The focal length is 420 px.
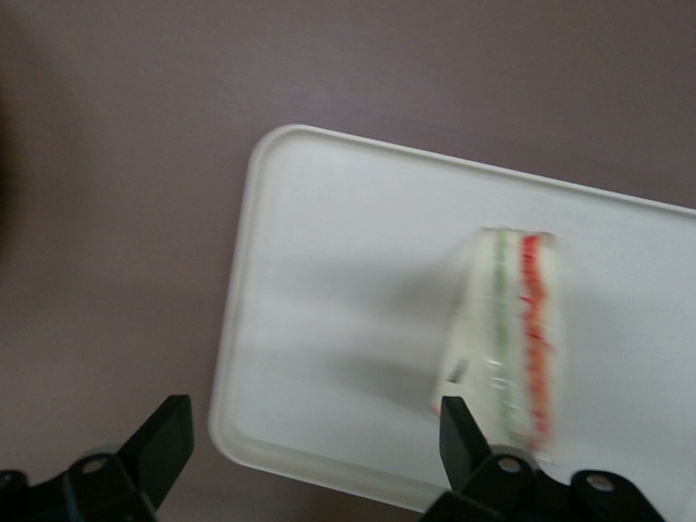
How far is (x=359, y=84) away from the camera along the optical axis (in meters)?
0.29

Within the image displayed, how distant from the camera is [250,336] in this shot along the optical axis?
0.33 m

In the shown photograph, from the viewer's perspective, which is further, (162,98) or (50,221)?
(50,221)

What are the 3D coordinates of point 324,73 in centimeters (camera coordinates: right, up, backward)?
(-1.8, 13.2, -28.7)

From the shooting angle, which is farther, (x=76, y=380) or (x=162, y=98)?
(x=76, y=380)

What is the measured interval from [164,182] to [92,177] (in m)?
0.06

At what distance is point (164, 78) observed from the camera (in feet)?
0.98

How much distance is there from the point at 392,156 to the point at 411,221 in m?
0.05

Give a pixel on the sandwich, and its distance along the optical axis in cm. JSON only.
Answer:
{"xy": [511, 338], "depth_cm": 30.3}

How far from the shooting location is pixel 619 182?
0.28 m

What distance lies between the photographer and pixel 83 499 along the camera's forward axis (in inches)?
3.60

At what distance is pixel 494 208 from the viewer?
28.9 centimetres

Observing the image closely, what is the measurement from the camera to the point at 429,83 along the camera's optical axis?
28.1 centimetres

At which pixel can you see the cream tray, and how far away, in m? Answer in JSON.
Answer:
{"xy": [327, 273], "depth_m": 0.311}

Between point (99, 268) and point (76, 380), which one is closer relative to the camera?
point (99, 268)

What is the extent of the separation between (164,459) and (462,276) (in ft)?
0.74

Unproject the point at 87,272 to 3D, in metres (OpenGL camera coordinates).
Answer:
(-0.210, -0.005, -0.334)

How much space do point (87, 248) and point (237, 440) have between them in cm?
19.5

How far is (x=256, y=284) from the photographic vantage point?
31.8 centimetres
